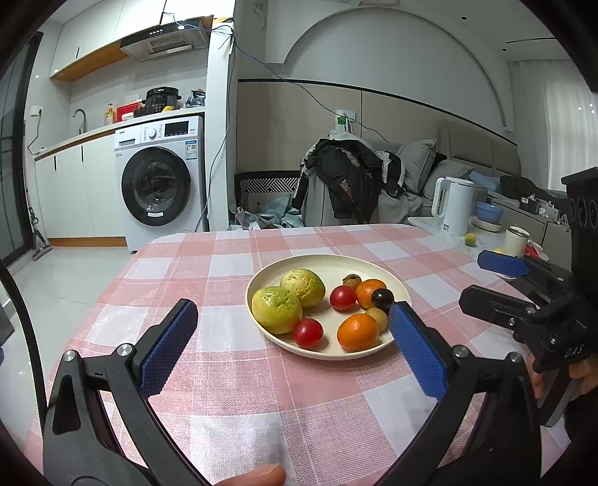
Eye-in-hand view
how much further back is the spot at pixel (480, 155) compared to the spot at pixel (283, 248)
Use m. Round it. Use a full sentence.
Depth-wise, the spot at pixel (480, 155) exceeds the spot at pixel (283, 248) by 1.6 m.
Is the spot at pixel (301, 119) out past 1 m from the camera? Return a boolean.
True
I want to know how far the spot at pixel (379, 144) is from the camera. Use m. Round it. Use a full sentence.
The camera depth at the spot at pixel (379, 144) is 2.0 m.
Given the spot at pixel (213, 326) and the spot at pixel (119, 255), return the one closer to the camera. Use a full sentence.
In the comparison between the spot at pixel (213, 326) and the spot at pixel (119, 255), the closer to the camera is the spot at pixel (213, 326).
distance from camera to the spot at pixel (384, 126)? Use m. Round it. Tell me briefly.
The depth of the spot at pixel (384, 126) is 1.9 m.
